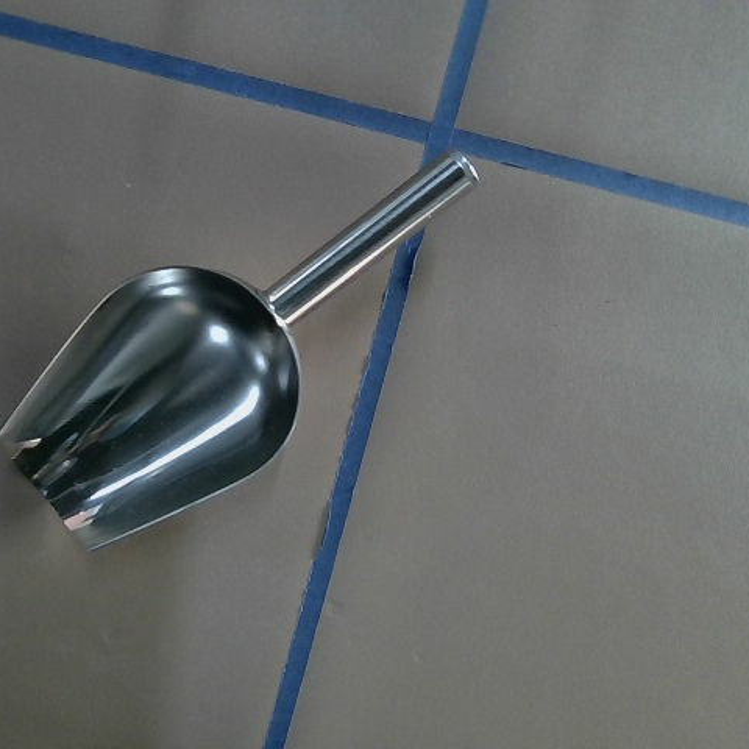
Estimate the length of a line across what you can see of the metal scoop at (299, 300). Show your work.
Physical span ≈ 24.0 cm
Edges: (35, 485), (477, 176)
Apparent span = √((477 - 35)² + (485 - 176)²) = 539 px
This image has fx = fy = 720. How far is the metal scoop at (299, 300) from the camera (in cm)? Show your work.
Distance from the camera = focal length · physical span / apparent span = 720 · 24.0 / 539 = 32.1 cm
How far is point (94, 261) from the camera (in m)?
0.340
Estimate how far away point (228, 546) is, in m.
0.352
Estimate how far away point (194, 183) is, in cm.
33.5
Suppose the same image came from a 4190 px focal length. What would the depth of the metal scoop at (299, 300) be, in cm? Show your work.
Distance from the camera = focal length · physical span / apparent span = 4190 · 24.0 / 539 = 186.6 cm
